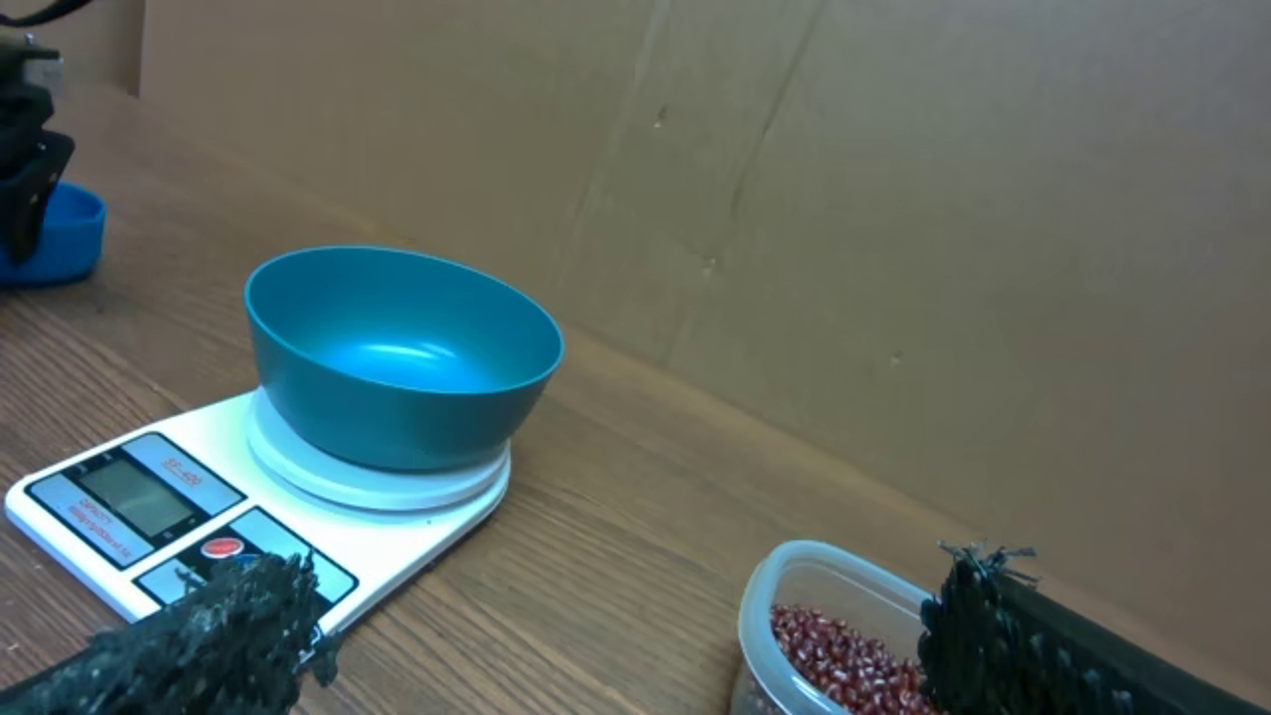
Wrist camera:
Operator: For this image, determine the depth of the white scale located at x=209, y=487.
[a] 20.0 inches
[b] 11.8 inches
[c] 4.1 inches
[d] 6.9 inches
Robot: [b] 11.8 inches
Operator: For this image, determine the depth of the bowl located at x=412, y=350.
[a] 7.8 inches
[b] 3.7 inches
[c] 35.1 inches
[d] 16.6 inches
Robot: [d] 16.6 inches
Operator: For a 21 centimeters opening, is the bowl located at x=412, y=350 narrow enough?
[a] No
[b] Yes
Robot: [b] Yes
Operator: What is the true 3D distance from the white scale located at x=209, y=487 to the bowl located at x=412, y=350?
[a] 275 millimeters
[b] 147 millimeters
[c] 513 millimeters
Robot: [b] 147 millimeters
